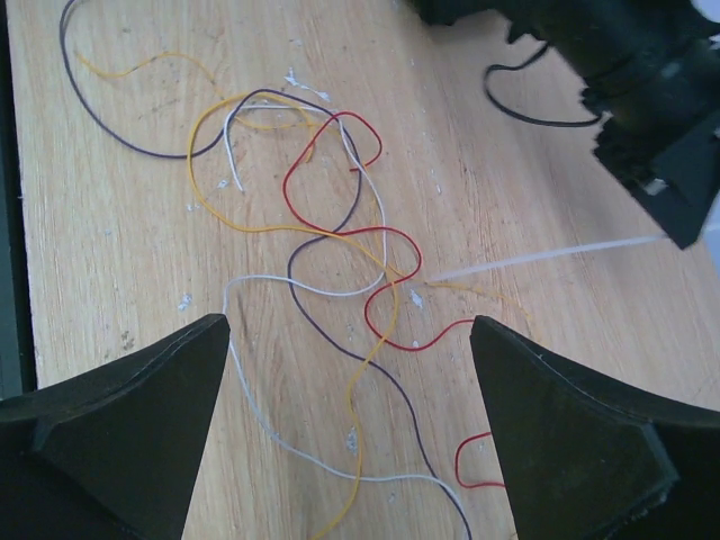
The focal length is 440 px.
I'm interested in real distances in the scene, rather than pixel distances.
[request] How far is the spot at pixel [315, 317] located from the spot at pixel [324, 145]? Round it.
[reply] 14 centimetres
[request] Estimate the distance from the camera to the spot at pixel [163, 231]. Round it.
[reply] 28 centimetres
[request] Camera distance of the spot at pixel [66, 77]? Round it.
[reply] 28 centimetres
